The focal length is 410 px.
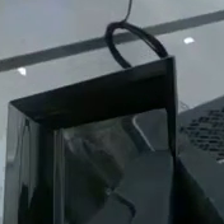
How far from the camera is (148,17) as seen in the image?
186.6 cm

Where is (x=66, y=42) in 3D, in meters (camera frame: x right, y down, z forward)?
(-0.191, -0.297, 1.749)

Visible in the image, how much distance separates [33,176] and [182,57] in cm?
160.4

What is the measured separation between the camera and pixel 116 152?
12.1cm

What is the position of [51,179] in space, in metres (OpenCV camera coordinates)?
(-0.018, 0.020, 0.127)

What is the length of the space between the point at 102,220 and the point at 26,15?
189.9 centimetres

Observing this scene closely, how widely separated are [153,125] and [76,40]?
1674mm

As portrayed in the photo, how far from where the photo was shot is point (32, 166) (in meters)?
0.125

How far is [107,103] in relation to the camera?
0.398 feet

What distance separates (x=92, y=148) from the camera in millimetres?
125

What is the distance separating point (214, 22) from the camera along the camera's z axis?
1835 mm

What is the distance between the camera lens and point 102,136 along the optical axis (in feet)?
0.406

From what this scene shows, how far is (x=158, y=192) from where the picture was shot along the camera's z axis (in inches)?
3.00

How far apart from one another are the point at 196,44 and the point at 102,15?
45.3 centimetres

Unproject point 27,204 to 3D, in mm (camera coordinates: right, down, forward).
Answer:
(-25, 27, 123)

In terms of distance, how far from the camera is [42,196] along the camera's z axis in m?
0.125
